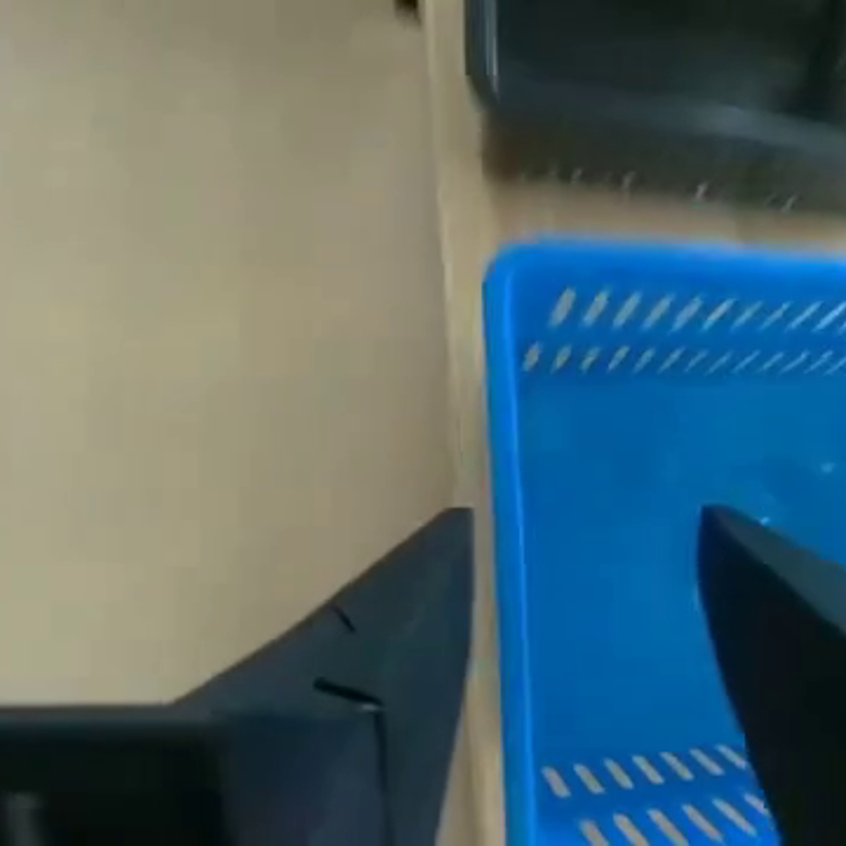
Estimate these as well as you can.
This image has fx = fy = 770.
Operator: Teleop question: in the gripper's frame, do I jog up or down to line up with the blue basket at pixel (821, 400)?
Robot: down
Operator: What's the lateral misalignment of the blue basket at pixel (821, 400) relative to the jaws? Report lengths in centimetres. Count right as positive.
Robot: 8.3
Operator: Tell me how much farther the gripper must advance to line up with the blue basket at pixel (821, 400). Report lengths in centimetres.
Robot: 14.1
